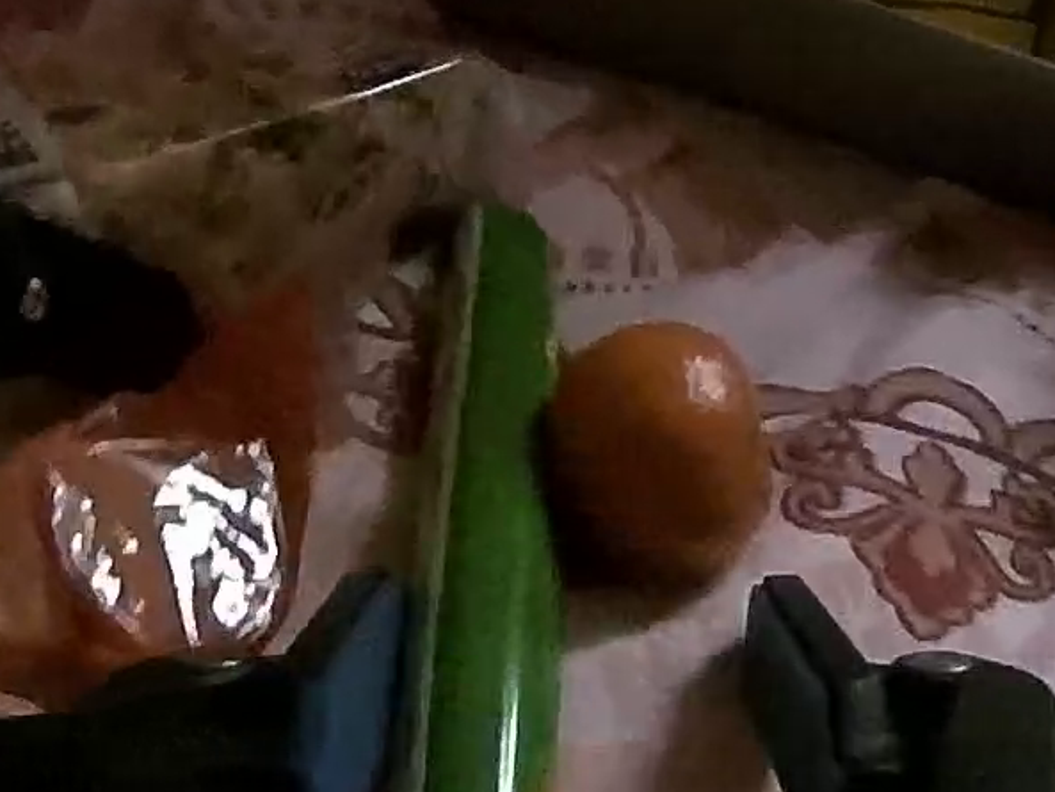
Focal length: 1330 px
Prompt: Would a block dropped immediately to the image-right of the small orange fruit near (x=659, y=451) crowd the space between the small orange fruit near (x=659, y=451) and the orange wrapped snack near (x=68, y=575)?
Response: no

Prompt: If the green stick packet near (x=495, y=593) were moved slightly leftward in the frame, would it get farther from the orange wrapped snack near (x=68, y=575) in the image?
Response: no

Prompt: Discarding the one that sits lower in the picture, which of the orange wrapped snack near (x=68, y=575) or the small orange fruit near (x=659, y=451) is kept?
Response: the small orange fruit

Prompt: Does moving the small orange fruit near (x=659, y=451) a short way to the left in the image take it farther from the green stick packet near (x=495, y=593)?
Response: no

